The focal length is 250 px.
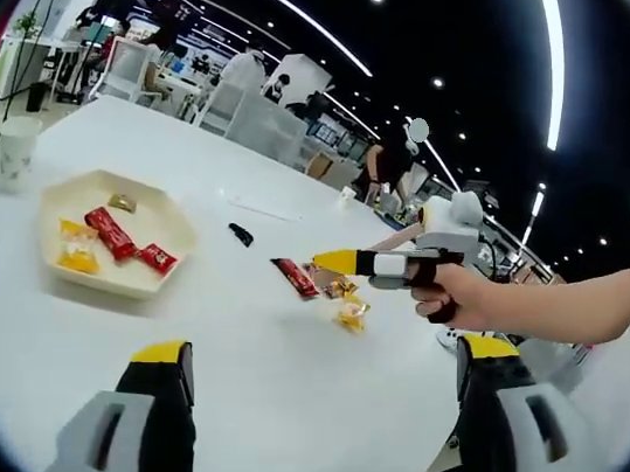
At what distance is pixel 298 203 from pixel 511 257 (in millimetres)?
6145

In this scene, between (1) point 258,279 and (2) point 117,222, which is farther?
(1) point 258,279

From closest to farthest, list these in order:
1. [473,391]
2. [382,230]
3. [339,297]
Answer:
[473,391], [339,297], [382,230]

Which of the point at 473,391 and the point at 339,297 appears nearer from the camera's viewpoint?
the point at 473,391

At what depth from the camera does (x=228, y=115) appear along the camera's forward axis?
171.4cm

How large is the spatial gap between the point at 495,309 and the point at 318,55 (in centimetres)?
605.1

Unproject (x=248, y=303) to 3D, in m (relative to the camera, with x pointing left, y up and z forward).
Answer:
(0.083, -0.084, 0.292)

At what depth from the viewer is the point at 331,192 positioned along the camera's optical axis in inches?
51.16

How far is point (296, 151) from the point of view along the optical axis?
1.30m

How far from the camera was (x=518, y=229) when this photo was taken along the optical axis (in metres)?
4.47

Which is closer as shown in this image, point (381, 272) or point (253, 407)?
point (253, 407)

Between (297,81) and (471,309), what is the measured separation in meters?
5.82

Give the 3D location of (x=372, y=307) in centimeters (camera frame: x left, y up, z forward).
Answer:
(-11.4, -14.5, 47.0)

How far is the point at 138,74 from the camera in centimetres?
115.2

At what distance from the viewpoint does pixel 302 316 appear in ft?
1.09

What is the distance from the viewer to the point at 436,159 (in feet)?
16.31

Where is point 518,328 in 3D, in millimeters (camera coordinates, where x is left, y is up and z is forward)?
(-228, -108, 192)

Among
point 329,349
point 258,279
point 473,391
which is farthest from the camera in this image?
point 258,279

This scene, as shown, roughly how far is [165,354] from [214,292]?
0.655 ft

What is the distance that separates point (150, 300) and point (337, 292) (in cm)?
30.5

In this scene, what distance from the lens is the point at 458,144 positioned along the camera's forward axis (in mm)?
4430

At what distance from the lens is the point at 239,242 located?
1.296ft

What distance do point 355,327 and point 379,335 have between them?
0.198 feet
